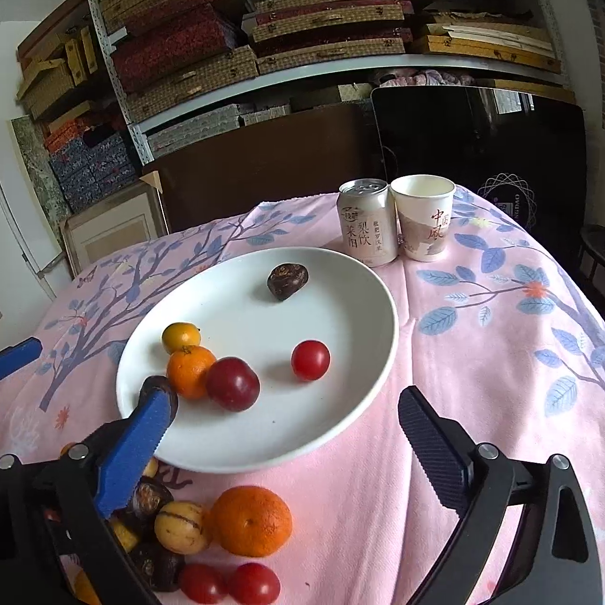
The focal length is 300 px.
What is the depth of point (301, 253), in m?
0.326
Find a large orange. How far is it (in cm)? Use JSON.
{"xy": [252, 519], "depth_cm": 12.6}
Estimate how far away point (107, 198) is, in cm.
107.1
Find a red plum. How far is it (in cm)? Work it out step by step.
Location: (232, 383)
Edge pixels: (212, 365), (252, 404)
Size in the image = √((252 - 212)² + (404 - 365)²) = 56 px
Physical size ≈ 4.0 cm
Depth = focal length · physical size / size in the image = 300 · 4.0 / 56 = 21.4 cm
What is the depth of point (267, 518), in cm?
12.7
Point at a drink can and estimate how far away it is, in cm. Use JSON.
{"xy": [367, 223], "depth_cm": 28.8}
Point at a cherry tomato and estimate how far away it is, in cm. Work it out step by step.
Location: (310, 359)
Edge pixels: (305, 340), (316, 380)
Size in the image = √((316 - 305)² + (380 - 340)²) = 41 px
Physical size ≈ 3.0 cm
Depth = focal length · physical size / size in the image = 300 · 3.0 / 41 = 22.0 cm
